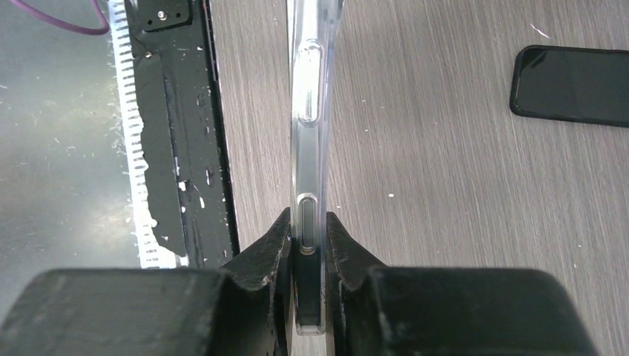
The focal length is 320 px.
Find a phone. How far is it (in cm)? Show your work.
Position in the image: (570, 81)
Edges: (568, 120), (573, 48)
Apparent size = sqrt((573 - 568)**2 + (120 - 48)**2) = 72 px
Actual size ~ 7.7 cm
Distance from the camera = focal length * actual size / apparent size = 320 * 7.7 / 72 = 34.2 cm
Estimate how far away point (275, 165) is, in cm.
39.3
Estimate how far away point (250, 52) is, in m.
0.399
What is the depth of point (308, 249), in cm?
10.0
